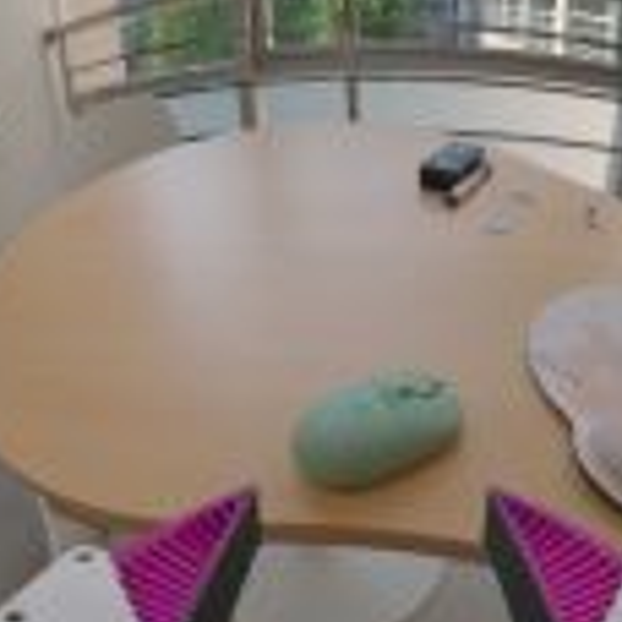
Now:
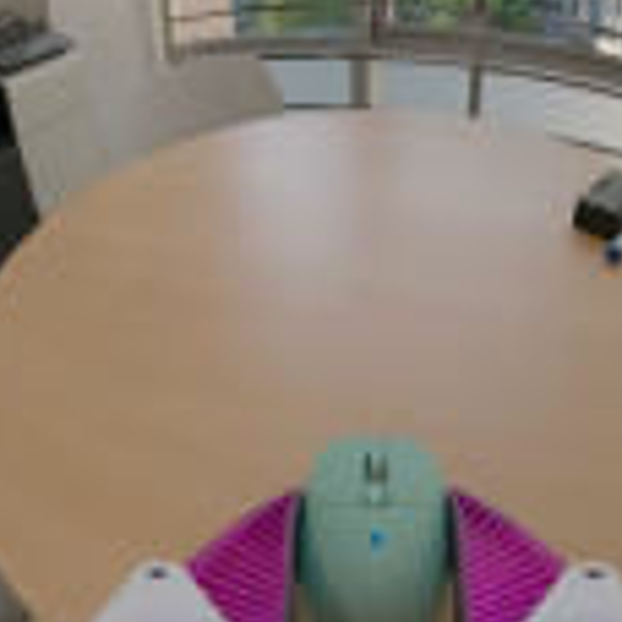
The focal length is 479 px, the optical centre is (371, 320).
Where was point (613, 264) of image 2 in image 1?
[452, 208]
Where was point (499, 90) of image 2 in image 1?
[376, 95]
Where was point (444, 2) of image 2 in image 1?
[323, 19]
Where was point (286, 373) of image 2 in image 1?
[211, 305]
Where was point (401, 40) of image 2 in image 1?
[281, 63]
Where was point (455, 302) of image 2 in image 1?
[326, 247]
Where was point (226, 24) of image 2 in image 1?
[118, 69]
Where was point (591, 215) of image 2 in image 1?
[432, 176]
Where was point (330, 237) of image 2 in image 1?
[232, 222]
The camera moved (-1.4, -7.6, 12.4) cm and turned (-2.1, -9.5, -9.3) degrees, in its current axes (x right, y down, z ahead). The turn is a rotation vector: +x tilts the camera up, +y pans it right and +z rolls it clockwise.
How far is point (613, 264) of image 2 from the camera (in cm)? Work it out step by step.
In image 1: (452, 208)
Lens distortion: too large to triangulate
Estimated depth ≈ 38.5 cm
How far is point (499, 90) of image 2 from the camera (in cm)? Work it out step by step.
In image 1: (376, 95)
Lens distortion: too large to triangulate
Estimated depth ≈ 146.9 cm
